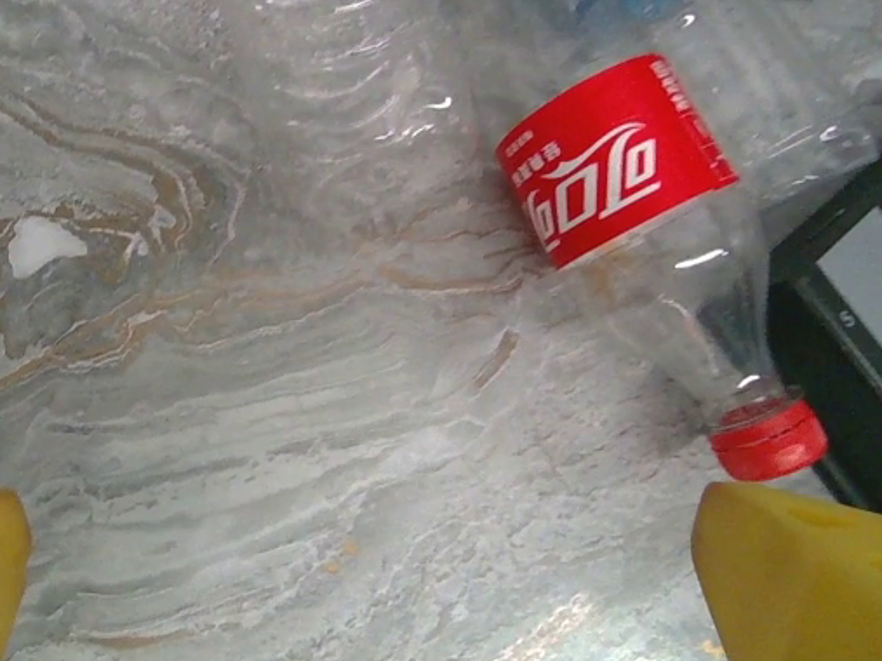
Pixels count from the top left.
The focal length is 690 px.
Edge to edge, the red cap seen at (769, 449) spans 0.6in.
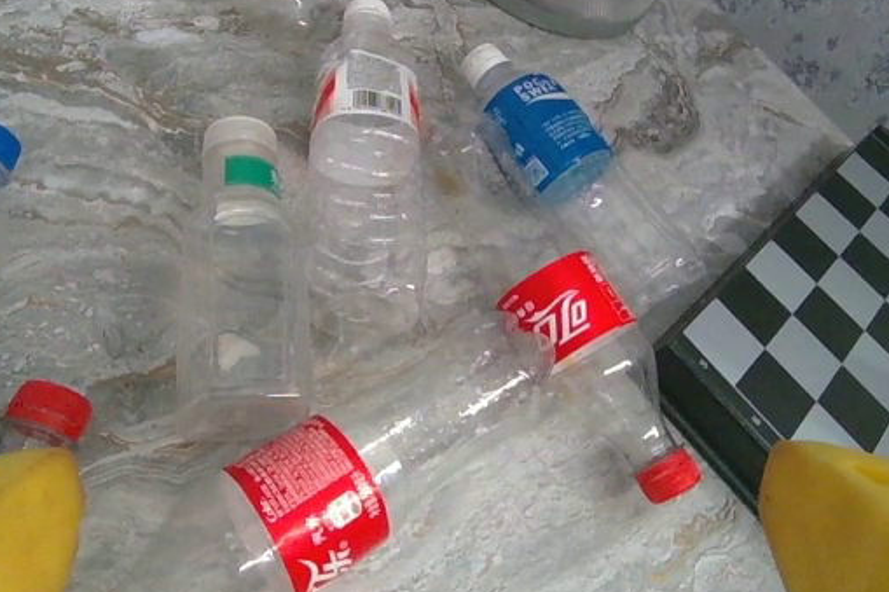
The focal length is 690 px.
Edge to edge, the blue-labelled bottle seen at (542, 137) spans 2.2in.
